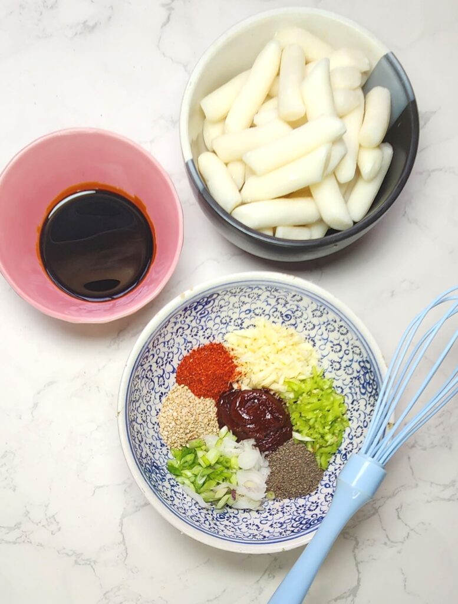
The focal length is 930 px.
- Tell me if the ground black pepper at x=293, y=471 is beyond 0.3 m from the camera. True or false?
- true
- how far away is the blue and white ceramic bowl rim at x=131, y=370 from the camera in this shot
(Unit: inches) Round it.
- 19 in
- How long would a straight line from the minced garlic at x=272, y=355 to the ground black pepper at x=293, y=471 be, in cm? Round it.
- 7 cm
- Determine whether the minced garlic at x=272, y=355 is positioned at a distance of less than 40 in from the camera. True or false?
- true
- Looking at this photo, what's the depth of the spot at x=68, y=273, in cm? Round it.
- 52 cm
